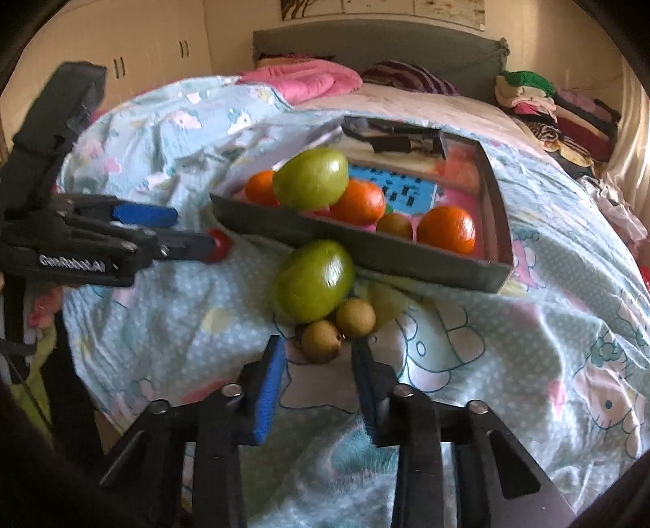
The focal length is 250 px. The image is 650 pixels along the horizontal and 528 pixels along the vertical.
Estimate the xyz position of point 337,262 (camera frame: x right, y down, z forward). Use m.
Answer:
(0.009, -0.009, 0.137)

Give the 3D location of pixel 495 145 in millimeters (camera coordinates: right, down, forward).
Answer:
(362, -274, 369)

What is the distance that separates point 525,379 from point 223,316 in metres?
0.183

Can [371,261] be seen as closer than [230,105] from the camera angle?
Yes

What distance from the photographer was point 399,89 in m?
1.091

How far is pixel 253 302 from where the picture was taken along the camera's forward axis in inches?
6.13

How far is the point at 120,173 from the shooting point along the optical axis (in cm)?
26.9

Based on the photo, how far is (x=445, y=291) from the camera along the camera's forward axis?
13.5cm

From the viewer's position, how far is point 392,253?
13.9cm

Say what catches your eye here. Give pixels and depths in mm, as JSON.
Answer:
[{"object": "pink quilt", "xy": [300, 83], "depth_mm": 644}, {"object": "small brown fruit", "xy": [393, 225], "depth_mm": 156}]

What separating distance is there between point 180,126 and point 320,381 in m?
0.470

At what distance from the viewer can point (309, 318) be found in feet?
0.433

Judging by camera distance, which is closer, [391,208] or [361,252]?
[361,252]

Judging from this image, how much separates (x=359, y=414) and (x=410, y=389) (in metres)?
0.040

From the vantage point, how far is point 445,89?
3.526 feet

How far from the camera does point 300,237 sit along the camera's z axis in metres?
0.167

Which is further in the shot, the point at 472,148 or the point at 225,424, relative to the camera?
the point at 472,148
